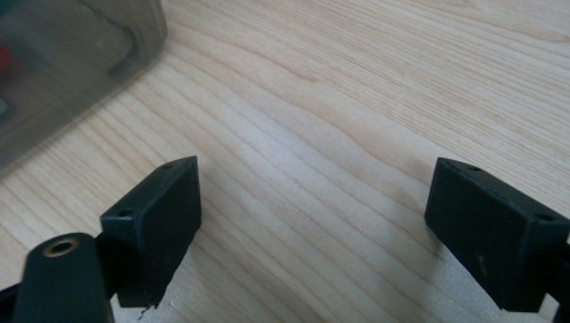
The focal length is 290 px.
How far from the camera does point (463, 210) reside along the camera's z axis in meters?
0.07

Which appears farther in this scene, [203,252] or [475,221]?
[203,252]

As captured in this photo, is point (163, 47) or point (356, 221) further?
point (163, 47)

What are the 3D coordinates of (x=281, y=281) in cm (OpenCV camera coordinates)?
(-0.1, 3.8, 9.2)

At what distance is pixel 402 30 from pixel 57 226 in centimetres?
17.1

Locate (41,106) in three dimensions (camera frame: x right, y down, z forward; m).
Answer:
(-0.104, -0.023, 0.123)

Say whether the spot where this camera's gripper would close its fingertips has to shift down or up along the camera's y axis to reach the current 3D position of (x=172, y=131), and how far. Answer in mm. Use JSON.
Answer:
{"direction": "up", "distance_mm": 19}

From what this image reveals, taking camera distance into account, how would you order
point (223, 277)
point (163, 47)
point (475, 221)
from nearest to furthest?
point (475, 221) → point (223, 277) → point (163, 47)

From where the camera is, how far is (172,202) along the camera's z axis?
72 mm

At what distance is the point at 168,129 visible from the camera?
119 millimetres

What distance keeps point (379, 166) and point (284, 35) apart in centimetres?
8.1

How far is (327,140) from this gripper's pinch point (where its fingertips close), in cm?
1.7

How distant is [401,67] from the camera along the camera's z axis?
134mm

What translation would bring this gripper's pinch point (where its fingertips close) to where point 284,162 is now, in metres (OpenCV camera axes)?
(-0.009, -0.006, -0.001)

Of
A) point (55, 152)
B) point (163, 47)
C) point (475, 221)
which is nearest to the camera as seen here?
point (475, 221)

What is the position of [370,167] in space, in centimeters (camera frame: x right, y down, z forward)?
(3.2, 0.3, 11.0)

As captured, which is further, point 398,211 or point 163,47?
point 163,47

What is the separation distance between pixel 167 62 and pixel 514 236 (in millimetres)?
142

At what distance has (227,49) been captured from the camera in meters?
0.14

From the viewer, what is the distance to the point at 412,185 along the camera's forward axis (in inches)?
4.21

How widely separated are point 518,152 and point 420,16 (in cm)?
8.4

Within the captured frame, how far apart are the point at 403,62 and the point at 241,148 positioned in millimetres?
86

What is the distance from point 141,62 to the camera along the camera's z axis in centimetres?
13.6

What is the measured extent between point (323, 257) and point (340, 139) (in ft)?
0.15

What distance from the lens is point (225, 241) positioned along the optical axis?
0.10 metres

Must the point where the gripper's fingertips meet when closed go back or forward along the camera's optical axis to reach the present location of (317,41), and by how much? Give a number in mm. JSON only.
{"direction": "forward", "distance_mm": 31}

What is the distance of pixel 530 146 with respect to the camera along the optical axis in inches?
4.50
